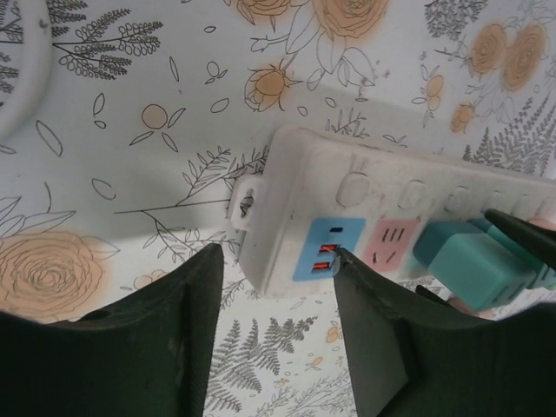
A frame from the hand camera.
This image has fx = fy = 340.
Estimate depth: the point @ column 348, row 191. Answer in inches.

~5.9 inches

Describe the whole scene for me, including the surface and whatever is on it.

A long white plastic object with a small loop on its end lies on a white surface printed with orange flowers and dark leafy sprigs. It has round raised bumps along it, blue and pink square panels, and a teal blocky part toward the right. Two dark gripper fingers reach in from the bottom, and part of a white curved piece shows at the top left.

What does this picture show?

A white plastic object with blue, pink and teal parts, possibly a toy, on a floral-patterned surface with dark gripper fingers in front of it.

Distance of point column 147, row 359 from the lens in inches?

~2.7 inches

